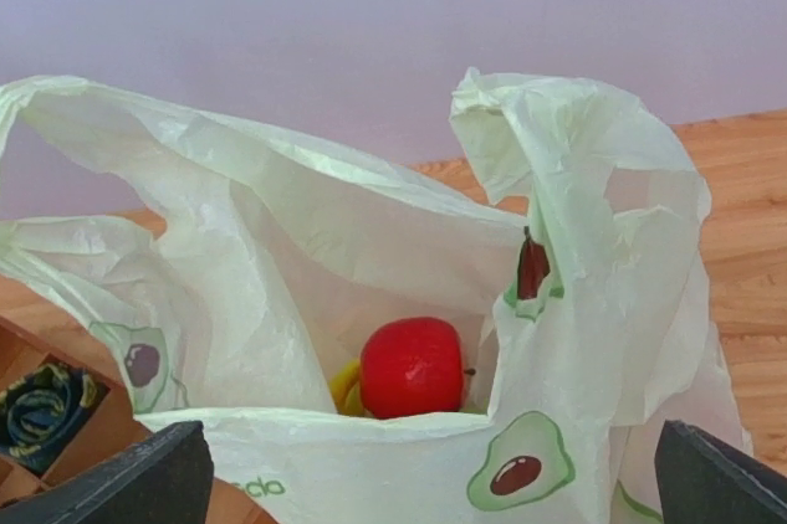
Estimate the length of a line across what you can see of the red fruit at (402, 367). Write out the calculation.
Physical span: about 6.6 cm
Edge pixels: (360, 372), (461, 361)
Apparent span = sqrt((461 - 360)^2 + (372 - 361)^2) = 102 px
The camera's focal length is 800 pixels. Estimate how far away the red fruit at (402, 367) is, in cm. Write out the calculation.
Depth = focal length * physical span / apparent span = 800 * 6.6 / 102 = 51.8 cm
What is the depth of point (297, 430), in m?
0.34
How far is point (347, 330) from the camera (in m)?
0.54
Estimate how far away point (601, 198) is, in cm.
21.5
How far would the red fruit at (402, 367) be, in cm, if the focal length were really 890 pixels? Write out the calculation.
Depth = focal length * physical span / apparent span = 890 * 6.6 / 102 = 57.6 cm
